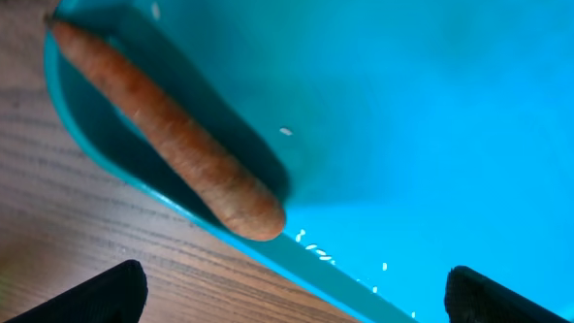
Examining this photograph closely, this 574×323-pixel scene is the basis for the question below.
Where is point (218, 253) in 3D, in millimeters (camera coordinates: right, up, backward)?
(-41, -56, -192)

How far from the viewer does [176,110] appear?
5.01 inches

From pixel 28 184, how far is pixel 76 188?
0.071ft

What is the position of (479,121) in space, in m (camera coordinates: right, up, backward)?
(0.102, 0.021, -0.163)

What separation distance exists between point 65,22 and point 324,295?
0.607ft

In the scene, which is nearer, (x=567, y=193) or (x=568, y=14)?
(x=568, y=14)

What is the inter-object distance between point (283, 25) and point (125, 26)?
0.063 m

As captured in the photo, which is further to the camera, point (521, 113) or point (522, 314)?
point (521, 113)

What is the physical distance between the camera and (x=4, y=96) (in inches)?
5.50

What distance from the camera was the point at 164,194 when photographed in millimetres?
149

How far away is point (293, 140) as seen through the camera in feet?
0.519

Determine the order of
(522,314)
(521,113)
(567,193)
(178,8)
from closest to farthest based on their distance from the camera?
(522,314), (178,8), (521,113), (567,193)

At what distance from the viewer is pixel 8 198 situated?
16.2 cm

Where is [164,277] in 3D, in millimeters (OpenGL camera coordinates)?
(-76, -73, -197)

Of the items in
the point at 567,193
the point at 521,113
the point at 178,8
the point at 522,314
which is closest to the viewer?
the point at 522,314

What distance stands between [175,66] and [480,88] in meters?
0.146

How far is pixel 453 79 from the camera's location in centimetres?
15.1

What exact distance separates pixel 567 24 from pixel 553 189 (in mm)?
100

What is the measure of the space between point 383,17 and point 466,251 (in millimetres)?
165

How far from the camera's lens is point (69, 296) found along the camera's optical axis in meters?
0.070

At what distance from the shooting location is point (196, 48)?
0.440 feet

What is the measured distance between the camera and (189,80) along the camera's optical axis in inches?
5.51

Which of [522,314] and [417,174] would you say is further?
[417,174]
